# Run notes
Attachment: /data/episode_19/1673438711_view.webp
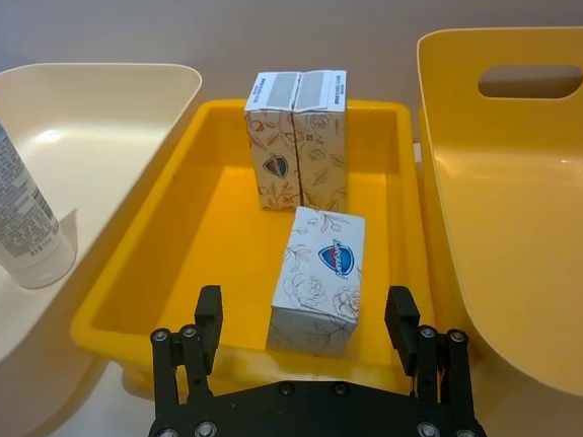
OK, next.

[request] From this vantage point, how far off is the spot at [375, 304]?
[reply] 27.8 centimeters.
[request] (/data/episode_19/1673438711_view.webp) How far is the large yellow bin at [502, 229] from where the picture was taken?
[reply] 32.7 centimeters.
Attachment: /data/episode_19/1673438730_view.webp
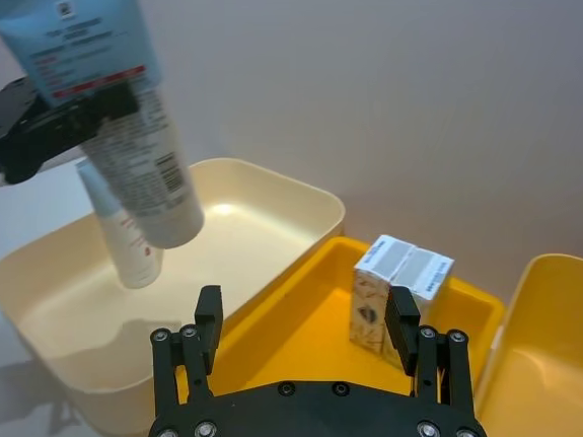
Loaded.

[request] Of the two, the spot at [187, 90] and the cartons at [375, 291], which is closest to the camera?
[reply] The cartons at [375, 291].
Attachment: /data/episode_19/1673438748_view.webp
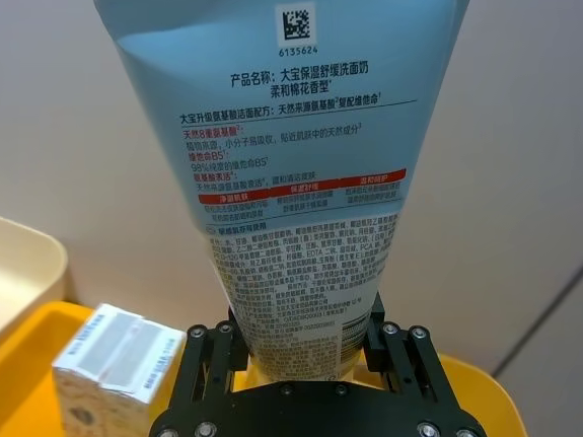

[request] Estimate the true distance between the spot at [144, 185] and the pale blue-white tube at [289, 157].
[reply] 26.4 centimeters.
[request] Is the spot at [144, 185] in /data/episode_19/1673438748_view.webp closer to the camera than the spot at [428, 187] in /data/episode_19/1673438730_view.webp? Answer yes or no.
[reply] Yes.
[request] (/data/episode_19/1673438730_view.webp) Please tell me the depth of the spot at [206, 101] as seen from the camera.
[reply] 58.0 centimeters.
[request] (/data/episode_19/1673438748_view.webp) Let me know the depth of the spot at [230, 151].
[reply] 8.7 centimeters.
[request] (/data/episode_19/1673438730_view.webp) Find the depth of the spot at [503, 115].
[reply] 34.2 centimeters.
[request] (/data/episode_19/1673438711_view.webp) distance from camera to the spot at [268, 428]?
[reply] 10.8 centimeters.
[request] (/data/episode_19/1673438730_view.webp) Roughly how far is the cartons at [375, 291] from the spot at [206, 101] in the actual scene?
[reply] 38.4 centimeters.
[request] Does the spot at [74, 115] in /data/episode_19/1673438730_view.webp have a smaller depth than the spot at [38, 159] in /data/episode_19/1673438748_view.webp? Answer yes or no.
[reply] Yes.
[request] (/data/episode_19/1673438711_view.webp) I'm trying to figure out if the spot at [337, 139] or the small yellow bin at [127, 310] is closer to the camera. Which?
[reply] The small yellow bin at [127, 310].
